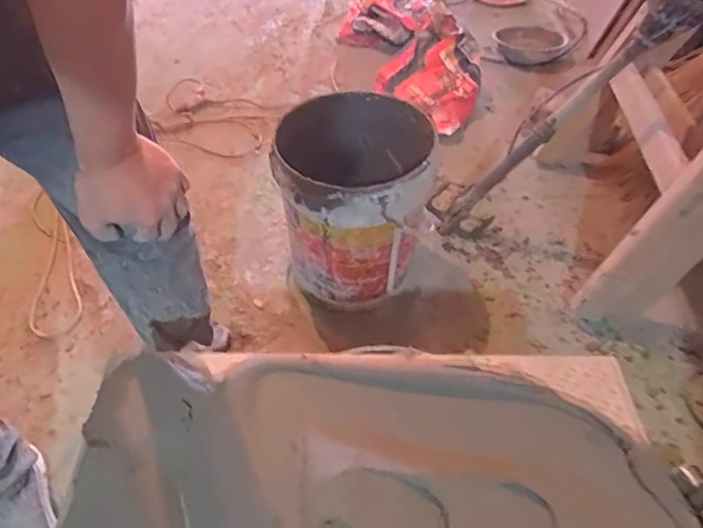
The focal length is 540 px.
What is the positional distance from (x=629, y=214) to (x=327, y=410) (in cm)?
104.3

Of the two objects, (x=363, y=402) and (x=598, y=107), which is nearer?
(x=363, y=402)

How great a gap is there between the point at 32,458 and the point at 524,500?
74.0cm

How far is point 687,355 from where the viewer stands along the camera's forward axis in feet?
3.50

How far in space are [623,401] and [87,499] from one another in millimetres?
568

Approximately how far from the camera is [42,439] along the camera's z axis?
936mm

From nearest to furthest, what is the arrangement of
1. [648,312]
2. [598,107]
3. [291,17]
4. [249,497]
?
[249,497] → [648,312] → [598,107] → [291,17]

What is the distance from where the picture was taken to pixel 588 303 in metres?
1.12

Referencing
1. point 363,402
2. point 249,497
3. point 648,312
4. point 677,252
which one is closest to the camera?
point 249,497

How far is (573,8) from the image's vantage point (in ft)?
6.02

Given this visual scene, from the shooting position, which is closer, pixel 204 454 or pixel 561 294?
pixel 204 454

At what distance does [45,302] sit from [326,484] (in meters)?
0.85

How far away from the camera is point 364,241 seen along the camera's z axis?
98.5 centimetres

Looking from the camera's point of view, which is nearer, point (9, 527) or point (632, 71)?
point (9, 527)

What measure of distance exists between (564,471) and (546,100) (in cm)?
112.4

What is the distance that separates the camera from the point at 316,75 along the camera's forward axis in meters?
1.72

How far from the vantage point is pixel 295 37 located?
1.80m

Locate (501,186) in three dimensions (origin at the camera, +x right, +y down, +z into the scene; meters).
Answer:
(0.374, -0.198, 1.387)

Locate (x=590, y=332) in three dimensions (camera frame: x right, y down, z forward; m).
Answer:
(0.464, 0.129, 1.104)

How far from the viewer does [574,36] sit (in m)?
1.74

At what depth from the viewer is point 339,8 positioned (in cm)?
194.6

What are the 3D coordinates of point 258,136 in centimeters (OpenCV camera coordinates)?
(-26.1, -35.5, 147.7)

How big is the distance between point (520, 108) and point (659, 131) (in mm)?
563
